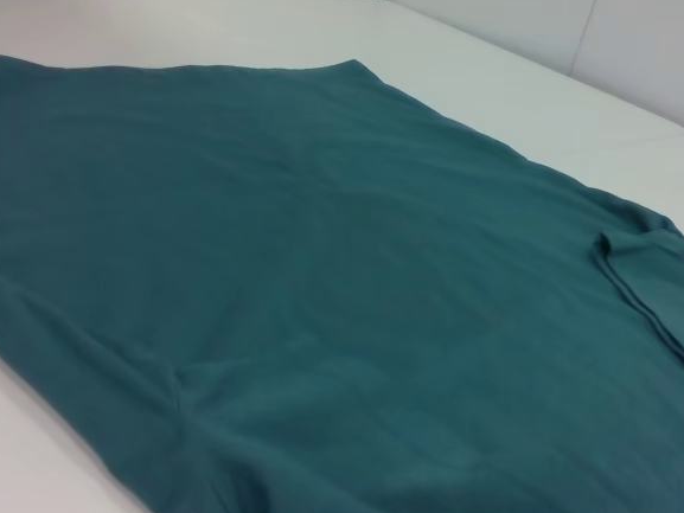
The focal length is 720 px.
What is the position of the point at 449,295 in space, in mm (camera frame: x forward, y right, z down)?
(441, 66, 24)

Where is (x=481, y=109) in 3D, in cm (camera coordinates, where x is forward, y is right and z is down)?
(80.9, 15.6, -16.4)

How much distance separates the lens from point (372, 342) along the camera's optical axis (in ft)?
1.25

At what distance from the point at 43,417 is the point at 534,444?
0.713 feet

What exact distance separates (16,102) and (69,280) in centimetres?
24.8

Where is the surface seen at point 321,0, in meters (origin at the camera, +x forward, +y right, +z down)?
(1.162, -0.032, -0.408)

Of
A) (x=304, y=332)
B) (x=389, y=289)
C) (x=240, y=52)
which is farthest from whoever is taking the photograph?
(x=240, y=52)

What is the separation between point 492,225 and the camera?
0.54 metres

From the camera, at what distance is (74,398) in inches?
12.10

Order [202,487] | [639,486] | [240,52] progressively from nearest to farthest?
[202,487]
[639,486]
[240,52]

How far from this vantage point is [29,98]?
570 millimetres

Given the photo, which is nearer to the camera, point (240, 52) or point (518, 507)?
point (518, 507)

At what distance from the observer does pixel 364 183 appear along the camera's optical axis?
0.56 meters

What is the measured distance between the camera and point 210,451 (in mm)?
288

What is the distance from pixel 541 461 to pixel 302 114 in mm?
431

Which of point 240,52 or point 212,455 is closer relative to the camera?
point 212,455

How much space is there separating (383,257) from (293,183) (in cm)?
11.1

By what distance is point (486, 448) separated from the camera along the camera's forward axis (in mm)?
330

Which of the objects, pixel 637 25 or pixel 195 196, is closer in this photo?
pixel 195 196

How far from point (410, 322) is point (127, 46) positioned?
500mm

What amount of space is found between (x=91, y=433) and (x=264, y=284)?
141 mm

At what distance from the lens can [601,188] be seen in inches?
25.98

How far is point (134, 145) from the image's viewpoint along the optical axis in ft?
1.77
